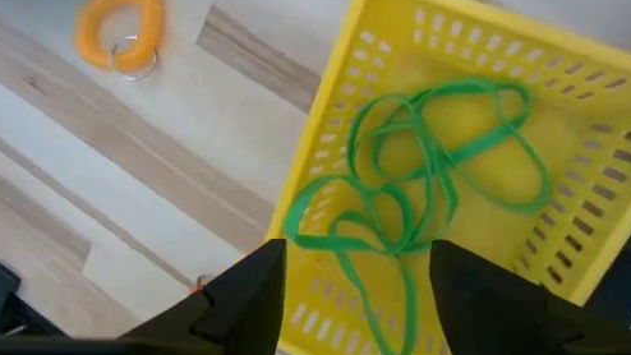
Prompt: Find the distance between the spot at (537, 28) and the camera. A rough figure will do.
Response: 0.13 m or so.

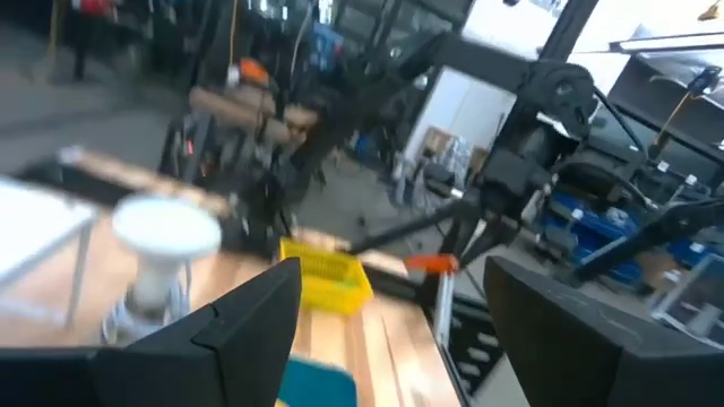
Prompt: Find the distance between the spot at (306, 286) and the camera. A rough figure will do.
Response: 0.57 m or so.

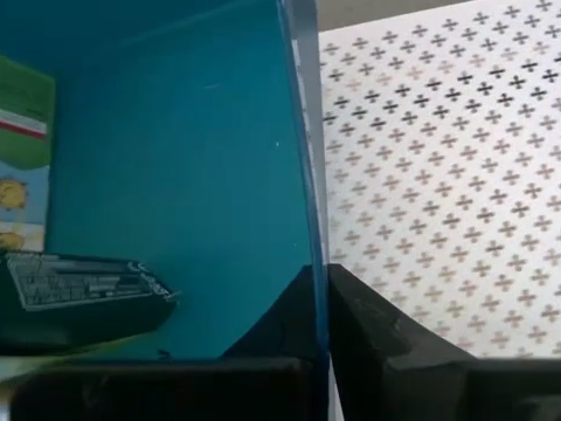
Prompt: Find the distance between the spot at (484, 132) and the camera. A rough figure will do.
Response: 0.18 m or so.

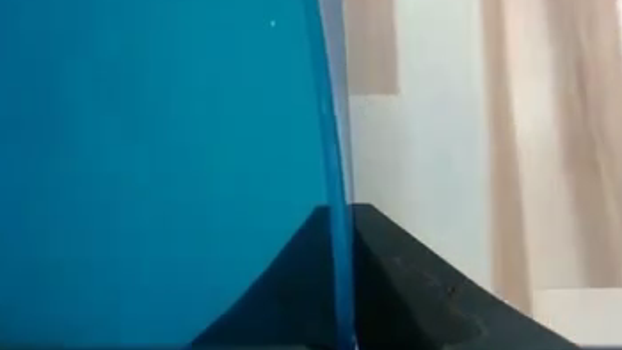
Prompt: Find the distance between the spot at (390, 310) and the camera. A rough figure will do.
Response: 0.08 m or so.

